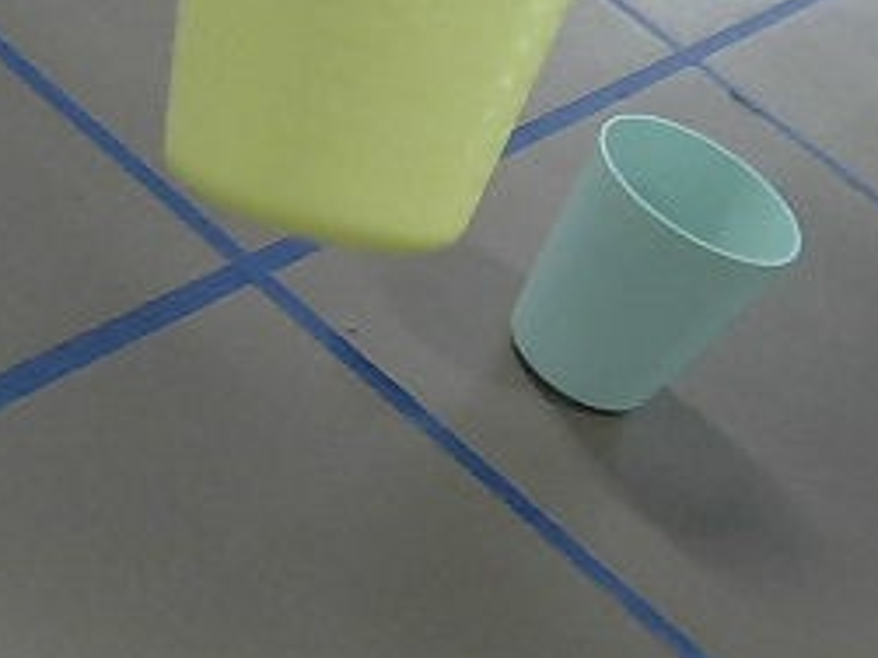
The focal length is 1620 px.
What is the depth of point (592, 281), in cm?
53.9
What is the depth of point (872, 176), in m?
0.846
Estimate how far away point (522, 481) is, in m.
0.524
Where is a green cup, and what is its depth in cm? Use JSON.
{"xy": [669, 239], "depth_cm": 51.5}
